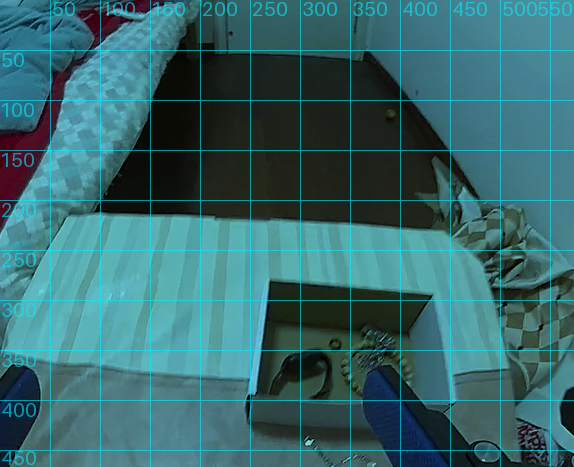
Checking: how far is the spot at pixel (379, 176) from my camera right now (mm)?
1455 mm
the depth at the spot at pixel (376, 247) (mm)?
523 mm
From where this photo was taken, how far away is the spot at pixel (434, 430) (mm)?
80 mm
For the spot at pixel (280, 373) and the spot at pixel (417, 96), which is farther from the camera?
The spot at pixel (417, 96)
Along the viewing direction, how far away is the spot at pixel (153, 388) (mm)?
347 mm
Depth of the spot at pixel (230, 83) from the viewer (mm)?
1931 mm
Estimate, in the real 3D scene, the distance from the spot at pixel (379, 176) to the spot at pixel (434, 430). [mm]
1435 mm
